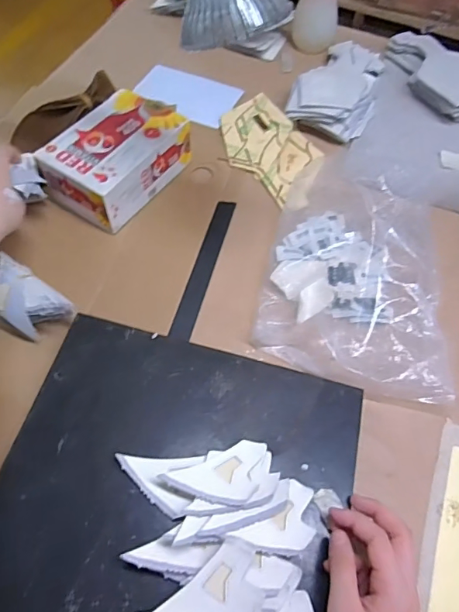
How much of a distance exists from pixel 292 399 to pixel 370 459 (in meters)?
0.09

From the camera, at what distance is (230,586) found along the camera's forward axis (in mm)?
349

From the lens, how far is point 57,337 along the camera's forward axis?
0.50 metres

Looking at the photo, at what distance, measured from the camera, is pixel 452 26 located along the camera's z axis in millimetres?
1947

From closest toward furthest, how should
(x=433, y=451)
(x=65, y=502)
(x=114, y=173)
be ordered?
(x=65, y=502) → (x=433, y=451) → (x=114, y=173)

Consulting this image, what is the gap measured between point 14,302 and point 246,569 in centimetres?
31.8

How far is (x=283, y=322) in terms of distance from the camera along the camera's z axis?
51.0cm

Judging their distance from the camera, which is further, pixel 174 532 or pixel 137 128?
pixel 137 128

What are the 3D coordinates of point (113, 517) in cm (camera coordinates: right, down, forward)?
(-9.5, 17.4, 39.0)

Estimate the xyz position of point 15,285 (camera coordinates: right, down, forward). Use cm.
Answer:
(-21.1, -2.0, 46.9)

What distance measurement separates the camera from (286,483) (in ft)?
1.30

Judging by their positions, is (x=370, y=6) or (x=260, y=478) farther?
(x=370, y=6)

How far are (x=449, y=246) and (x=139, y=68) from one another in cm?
51.8

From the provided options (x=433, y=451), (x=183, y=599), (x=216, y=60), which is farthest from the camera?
(x=216, y=60)

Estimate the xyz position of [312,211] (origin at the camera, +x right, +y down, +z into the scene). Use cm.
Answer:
(10.2, -11.6, 58.4)

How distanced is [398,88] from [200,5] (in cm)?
48.0

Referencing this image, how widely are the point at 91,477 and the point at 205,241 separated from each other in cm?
28.8

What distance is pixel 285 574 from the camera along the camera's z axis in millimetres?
359

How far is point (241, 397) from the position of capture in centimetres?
44.9

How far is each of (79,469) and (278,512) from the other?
0.17m

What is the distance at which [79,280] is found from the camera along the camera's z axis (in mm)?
557

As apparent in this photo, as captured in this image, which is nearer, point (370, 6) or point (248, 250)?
point (248, 250)

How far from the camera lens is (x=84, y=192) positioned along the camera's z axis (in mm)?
529
